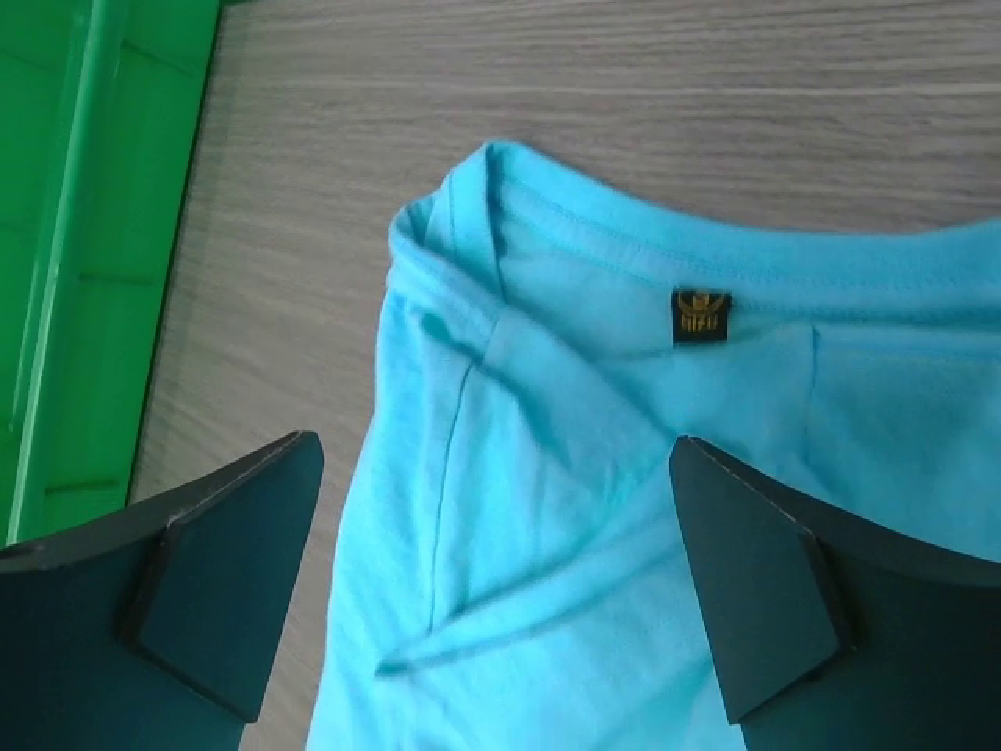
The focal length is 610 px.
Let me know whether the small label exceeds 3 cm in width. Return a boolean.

false

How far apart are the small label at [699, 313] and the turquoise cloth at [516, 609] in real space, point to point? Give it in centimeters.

11.2 cm

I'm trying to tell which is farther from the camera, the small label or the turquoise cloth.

the turquoise cloth

